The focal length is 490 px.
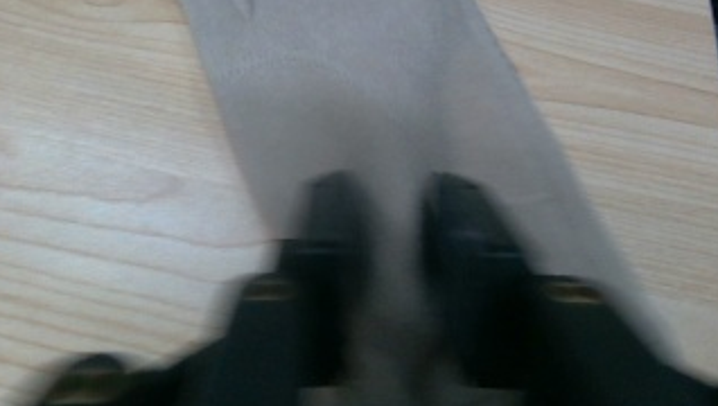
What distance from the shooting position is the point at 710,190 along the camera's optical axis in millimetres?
132

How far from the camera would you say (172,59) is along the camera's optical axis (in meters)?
0.136

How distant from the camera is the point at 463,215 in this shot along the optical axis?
8.7 centimetres

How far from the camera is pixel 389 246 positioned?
99 millimetres

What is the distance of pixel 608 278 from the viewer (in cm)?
10.5

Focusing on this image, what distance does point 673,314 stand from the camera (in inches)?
4.54

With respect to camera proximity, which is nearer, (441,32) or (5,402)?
(5,402)

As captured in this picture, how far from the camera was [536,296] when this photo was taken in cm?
7.1

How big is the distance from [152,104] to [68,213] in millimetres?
35

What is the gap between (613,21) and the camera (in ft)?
0.519

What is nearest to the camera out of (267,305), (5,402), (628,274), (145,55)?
(267,305)

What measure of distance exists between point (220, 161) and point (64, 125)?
0.143 feet

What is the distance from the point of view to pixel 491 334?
78 millimetres

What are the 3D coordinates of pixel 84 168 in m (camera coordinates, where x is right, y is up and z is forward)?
(-0.068, 0.009, 0.119)

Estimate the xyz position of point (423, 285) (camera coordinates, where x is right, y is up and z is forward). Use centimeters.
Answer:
(1.2, -1.6, 9.7)

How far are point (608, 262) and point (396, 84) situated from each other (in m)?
0.064

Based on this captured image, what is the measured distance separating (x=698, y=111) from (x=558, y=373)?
12.1 centimetres

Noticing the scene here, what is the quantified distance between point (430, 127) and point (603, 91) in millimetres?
62

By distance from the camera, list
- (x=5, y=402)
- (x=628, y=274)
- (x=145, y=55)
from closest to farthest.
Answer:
1. (x=5, y=402)
2. (x=628, y=274)
3. (x=145, y=55)

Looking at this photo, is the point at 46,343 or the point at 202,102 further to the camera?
the point at 202,102

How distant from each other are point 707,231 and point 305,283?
109 mm

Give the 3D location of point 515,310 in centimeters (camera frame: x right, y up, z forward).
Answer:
(2.4, -1.7, 7.7)

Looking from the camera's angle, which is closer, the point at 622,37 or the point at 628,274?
the point at 628,274
